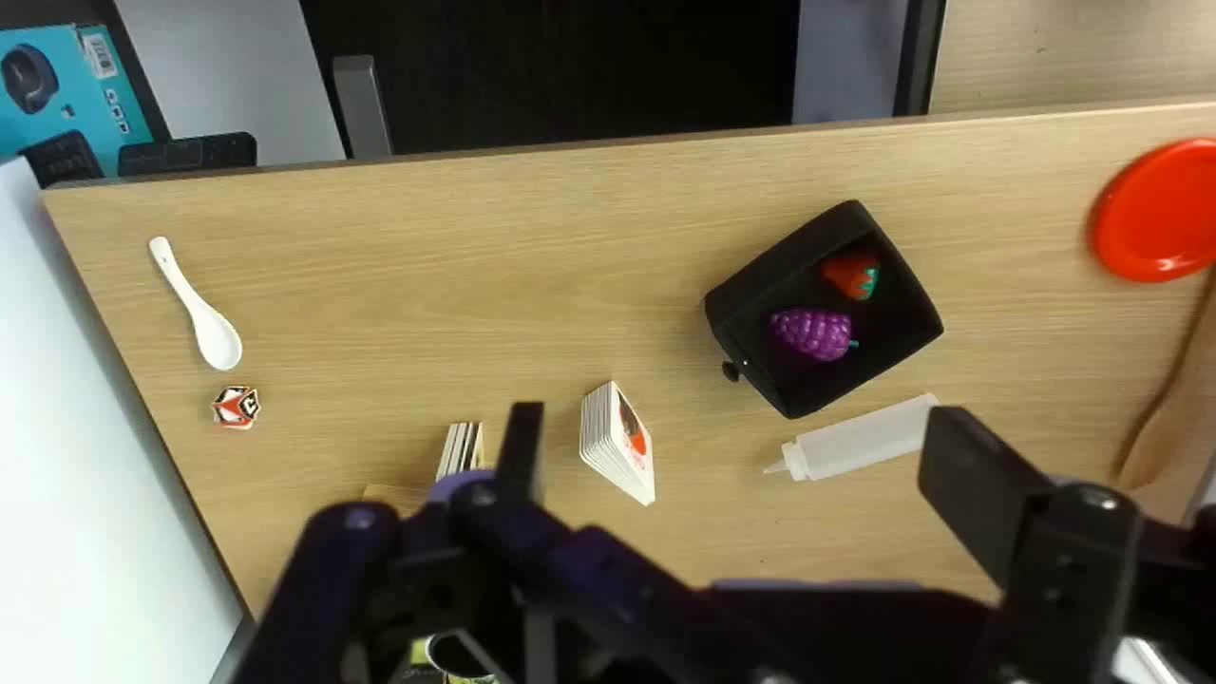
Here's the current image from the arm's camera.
Hey, how wide's the purple fruit at [817, 331]?
~1.8 inches
Next: overall length of the purple fruit at [817, 331].
~2.8 inches
